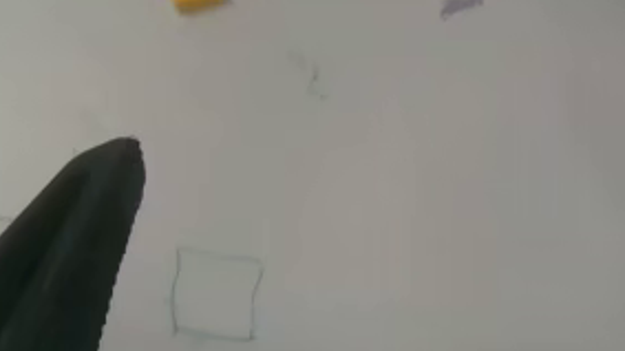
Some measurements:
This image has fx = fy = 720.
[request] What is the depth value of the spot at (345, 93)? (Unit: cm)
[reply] 44.4cm
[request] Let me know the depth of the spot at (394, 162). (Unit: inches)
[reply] 17.2in
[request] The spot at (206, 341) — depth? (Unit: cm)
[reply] 41.6cm
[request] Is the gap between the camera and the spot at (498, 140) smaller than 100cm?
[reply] Yes
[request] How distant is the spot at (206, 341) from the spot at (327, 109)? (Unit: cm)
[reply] 15.6cm
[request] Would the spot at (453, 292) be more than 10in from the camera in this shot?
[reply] Yes
